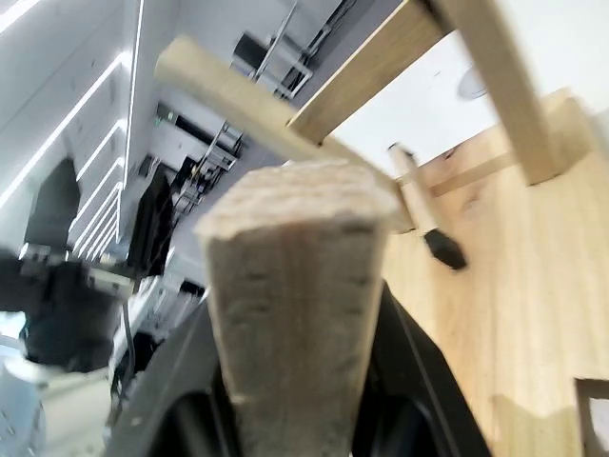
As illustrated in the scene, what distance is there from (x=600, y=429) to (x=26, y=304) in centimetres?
30.8

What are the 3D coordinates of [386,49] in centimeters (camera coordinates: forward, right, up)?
(15.8, 4.6, 10.6)

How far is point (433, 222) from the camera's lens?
7.89 inches

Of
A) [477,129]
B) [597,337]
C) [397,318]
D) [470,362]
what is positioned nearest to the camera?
[397,318]

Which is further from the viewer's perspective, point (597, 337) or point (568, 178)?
point (568, 178)

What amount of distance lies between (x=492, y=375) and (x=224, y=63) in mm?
243

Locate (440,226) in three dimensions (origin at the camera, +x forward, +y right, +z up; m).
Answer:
(0.198, 0.094, 0.013)

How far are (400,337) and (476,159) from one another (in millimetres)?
186

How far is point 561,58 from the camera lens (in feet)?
0.705

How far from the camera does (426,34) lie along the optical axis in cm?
14.6

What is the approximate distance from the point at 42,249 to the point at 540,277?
0.305m

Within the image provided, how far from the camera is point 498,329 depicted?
0.478 ft

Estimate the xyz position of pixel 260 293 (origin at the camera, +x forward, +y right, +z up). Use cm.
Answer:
(4.9, -0.7, -0.8)

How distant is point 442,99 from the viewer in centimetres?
31.4

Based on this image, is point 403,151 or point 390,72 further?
point 403,151

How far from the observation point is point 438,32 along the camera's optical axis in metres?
0.142

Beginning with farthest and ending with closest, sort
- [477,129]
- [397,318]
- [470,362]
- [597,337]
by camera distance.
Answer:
[477,129] > [470,362] > [597,337] > [397,318]

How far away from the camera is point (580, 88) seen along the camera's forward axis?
192mm

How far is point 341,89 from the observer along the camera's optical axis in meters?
0.175

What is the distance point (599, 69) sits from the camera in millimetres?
186

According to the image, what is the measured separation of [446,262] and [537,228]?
0.049 m

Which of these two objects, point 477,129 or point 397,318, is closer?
point 397,318

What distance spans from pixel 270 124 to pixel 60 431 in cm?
27.0
